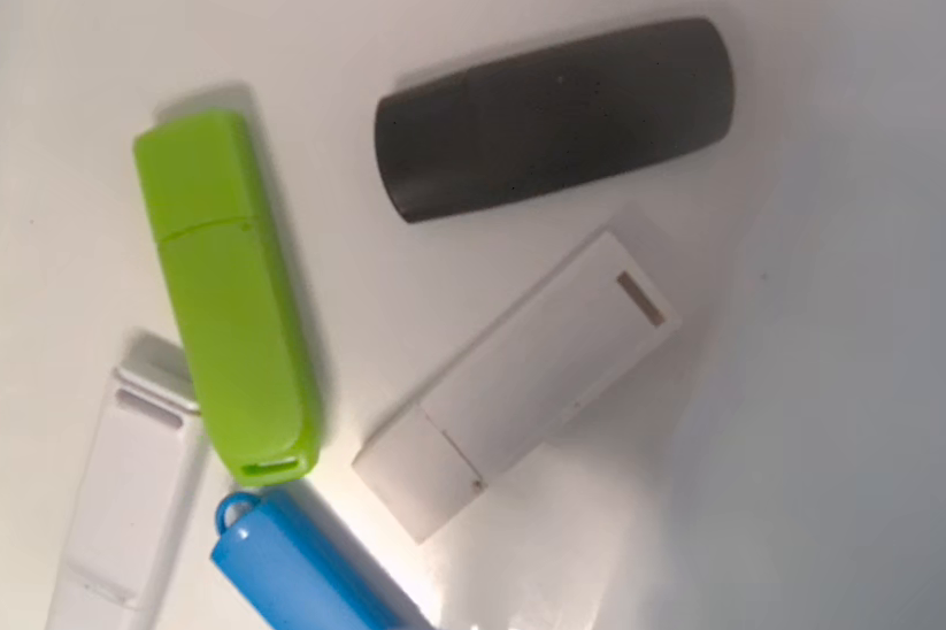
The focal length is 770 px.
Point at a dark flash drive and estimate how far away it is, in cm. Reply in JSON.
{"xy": [571, 114], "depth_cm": 11.1}
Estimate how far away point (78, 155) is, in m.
0.131
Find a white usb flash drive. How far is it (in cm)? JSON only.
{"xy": [587, 324], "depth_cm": 12.5}
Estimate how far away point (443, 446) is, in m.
0.133
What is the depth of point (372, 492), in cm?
13.7
